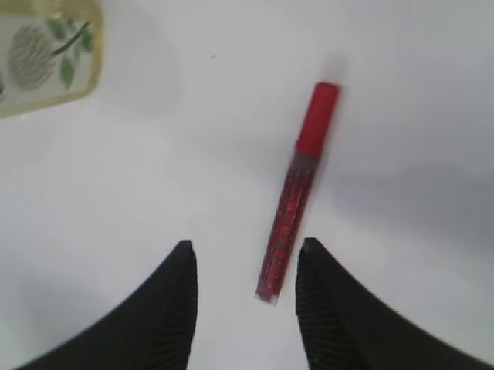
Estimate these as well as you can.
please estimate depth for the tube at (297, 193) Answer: approx. 190 mm
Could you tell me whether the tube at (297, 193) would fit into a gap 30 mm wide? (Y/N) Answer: Y
